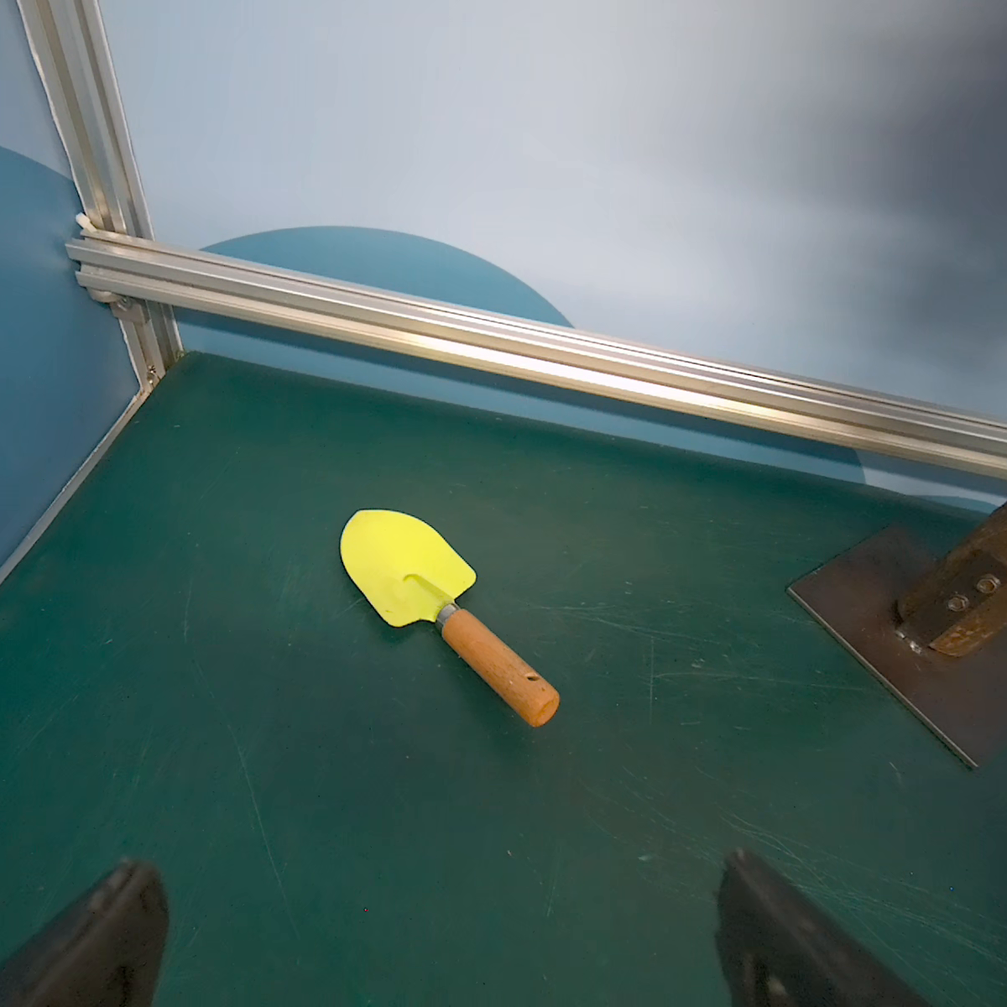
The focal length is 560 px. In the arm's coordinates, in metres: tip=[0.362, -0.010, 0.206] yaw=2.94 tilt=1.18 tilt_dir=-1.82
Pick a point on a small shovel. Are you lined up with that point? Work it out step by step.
Small shovel: pixel (427, 583)
Where the gripper would land if lowered straight down: (383, 983)
Error right in the picture ≈ 0.015 m
Error up in the picture ≈ 0.195 m
Picture right, in the arm's axes = (cos(yaw), sin(yaw)) = (cos(2.94), sin(2.94)) = (-0.980, 0.200)
Picture up, in the arm's axes = (-sin(yaw), cos(yaw)) = (-0.200, -0.980)
Move = error right × picture right + error up × picture up = 0.015 × (-0.980, 0.200) + 0.195 × (-0.200, -0.980) = (-0.054, -0.188) m
Target = tip + move = (0.362, -0.010) + (-0.054, -0.188) = (0.308, -0.198) m
Length of the move = √((-0.054)² + (-0.188)²) = 0.196 m
Lined up (within 0.02 m)? 0.196 ≥ 0.02, so no
